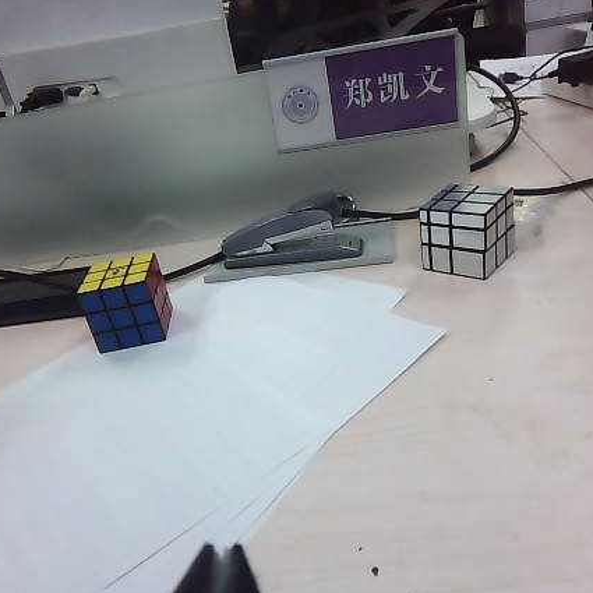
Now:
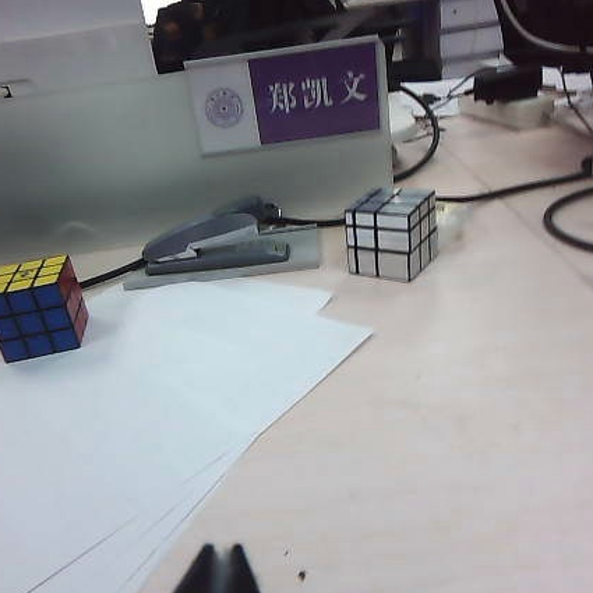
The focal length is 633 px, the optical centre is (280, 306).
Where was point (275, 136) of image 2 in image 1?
[351, 130]
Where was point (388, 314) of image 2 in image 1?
[462, 314]
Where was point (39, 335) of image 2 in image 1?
[129, 328]
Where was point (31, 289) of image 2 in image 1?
[122, 286]
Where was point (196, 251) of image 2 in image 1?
[272, 246]
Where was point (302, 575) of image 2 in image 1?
[375, 571]
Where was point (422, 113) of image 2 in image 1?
[502, 95]
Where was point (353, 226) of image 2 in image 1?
[428, 224]
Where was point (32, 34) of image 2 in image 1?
[118, 33]
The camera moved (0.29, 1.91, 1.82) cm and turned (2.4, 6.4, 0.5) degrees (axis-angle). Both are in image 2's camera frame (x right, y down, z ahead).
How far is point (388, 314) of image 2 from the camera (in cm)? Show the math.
Same point in image 1: (462, 314)
Lens distortion: small
With the camera's turn undone = (462, 314) rotated by (-2.4, -6.4, -0.5) degrees = (388, 339)
Shift in y = 339 - 314 = 25 px
Pixels from centre = 339 - 306 = 33 px
Depth = (focal length × move down - pixels from centre × move ahead) / shift = (633 × 1.91 - 33 × 1.82) / 25 = (1209.03 - 60.06) / 25 = 1148.97 / 25 = 46.0 cm
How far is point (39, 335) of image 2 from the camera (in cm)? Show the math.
Same point in image 1: (129, 328)
Lens distortion: small
With the camera's turn undone = (129, 328) rotated by (-2.4, -6.4, -0.5) degrees = (52, 358)
Shift in y = 358 - 335 = 23 px
Pixels from centre = 358 - 306 = 52 px
Depth = (focal length × move down - pixels from centre × move ahead) / shift = (633 × 1.91 - 52 × 1.82) / 23 = (1209.03 - 94.64) / 23 = 1114.39 / 23 = 48.5 cm
